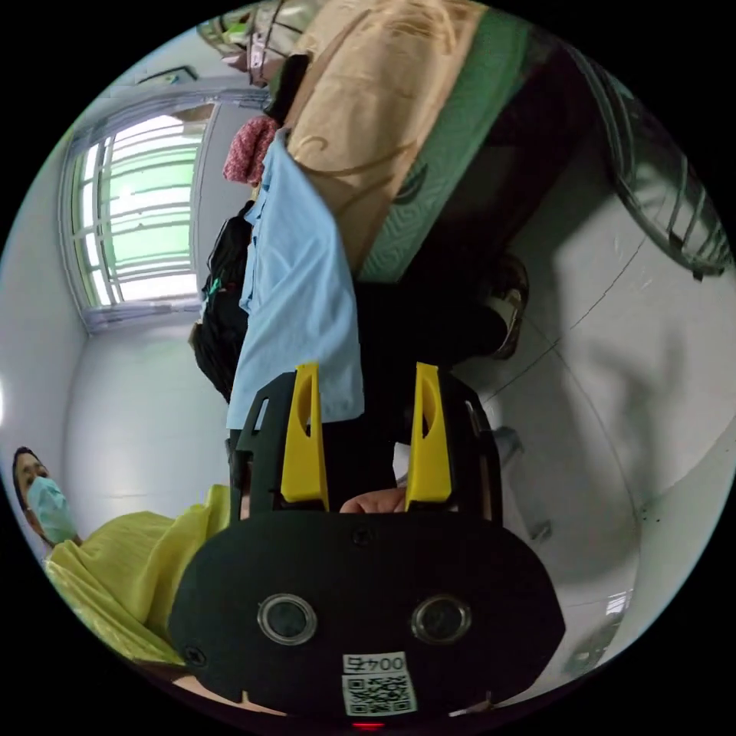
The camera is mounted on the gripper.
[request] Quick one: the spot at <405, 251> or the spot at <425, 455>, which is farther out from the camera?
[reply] The spot at <405, 251>
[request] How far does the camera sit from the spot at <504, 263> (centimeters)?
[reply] 50.5 cm
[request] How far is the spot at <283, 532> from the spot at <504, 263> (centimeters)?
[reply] 72.2 cm
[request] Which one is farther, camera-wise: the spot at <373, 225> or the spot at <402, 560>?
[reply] The spot at <373, 225>
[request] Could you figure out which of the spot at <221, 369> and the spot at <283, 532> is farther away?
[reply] The spot at <221, 369>
